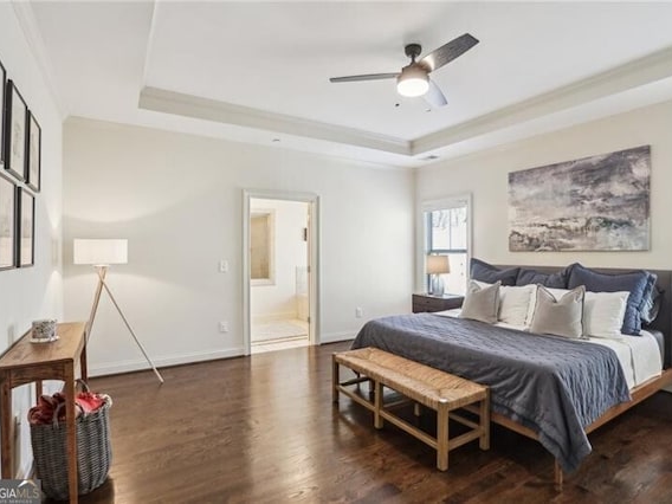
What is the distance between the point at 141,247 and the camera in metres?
4.24

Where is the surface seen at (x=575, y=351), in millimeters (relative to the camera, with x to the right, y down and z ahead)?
(1610, 671, 2578)

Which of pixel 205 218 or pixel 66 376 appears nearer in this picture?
pixel 66 376

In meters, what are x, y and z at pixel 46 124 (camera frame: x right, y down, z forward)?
(-2.21, -0.97, 3.04)

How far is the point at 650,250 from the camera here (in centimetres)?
349

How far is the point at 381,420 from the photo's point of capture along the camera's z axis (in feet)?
9.36

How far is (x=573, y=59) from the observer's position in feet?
9.92

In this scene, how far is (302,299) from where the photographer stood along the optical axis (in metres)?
7.53

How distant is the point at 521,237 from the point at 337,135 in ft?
8.23

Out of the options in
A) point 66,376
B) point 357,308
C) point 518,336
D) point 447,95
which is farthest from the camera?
point 357,308

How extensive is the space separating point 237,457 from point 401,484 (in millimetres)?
1042

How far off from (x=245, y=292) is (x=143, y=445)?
7.56ft

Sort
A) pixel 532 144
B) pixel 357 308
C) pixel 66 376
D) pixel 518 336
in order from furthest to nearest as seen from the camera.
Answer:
pixel 357 308, pixel 532 144, pixel 518 336, pixel 66 376

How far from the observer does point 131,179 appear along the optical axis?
4.19m

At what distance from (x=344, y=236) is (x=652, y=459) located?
4.00 metres

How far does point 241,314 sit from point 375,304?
6.77ft

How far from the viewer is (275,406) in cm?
328

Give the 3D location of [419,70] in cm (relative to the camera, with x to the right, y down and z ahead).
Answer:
(58, -125, 267)

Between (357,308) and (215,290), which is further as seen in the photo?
(357,308)

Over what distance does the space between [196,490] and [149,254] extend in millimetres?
2784

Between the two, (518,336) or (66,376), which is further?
(518,336)

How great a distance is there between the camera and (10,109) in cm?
190

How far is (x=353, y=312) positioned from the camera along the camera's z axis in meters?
5.69
